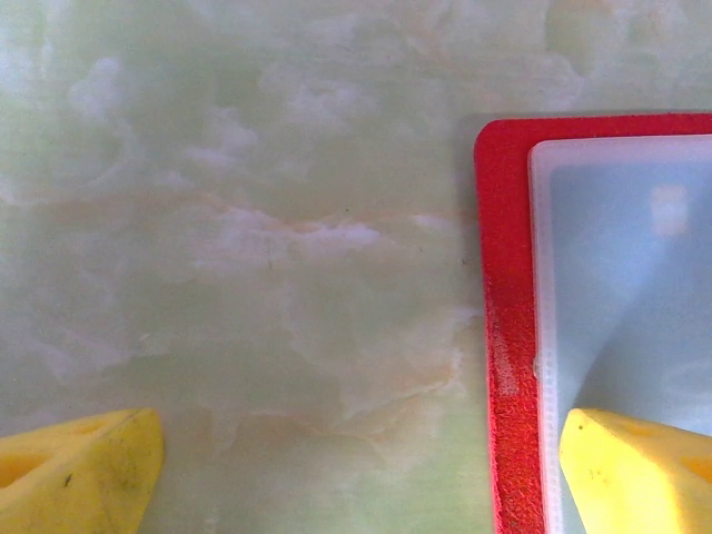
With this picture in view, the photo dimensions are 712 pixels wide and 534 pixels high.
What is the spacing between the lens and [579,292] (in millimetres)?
99

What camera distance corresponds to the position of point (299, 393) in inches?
3.80

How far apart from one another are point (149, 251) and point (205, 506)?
0.187 ft

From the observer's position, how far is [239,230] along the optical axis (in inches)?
3.85

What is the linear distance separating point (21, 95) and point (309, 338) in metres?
0.084

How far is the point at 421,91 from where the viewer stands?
10.2cm

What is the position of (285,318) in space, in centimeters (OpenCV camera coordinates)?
(-1.6, 1.2, 9.7)

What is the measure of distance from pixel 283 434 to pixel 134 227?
0.185 feet

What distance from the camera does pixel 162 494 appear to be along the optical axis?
9.4 centimetres

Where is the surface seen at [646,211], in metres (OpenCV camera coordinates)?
(0.067, -0.013, 0.099)

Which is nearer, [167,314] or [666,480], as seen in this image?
[666,480]

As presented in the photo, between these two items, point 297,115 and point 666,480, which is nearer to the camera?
point 666,480

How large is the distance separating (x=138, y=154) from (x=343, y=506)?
0.298 ft

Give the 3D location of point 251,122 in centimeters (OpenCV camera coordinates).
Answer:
(-2.4, -3.3, 9.9)

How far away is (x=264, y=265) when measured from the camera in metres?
0.098

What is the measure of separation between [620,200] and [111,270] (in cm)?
11.6

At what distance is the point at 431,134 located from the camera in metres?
0.101

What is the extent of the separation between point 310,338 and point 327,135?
46mm

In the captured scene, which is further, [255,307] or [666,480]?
[255,307]

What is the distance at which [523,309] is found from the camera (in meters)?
0.099

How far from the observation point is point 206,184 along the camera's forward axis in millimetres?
98
